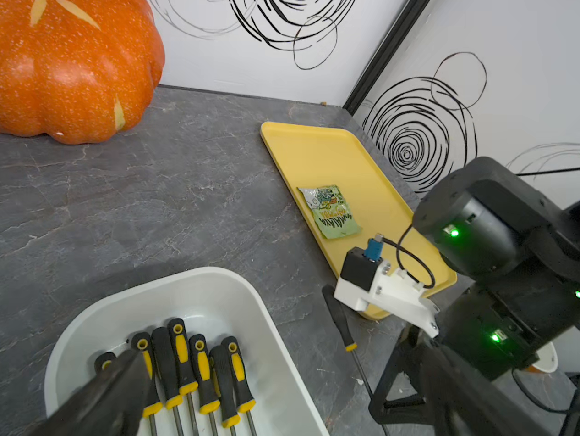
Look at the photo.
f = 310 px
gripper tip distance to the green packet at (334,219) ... 42 cm
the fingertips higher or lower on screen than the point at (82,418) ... higher
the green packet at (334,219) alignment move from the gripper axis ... 8 cm right, then 19 cm down
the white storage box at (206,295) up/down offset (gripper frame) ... 14 cm down
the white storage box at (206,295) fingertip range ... 23 cm
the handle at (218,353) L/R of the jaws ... left
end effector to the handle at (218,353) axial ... 13 cm
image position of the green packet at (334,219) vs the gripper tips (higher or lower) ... higher
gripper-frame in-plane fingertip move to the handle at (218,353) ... 6 cm left, then 17 cm down
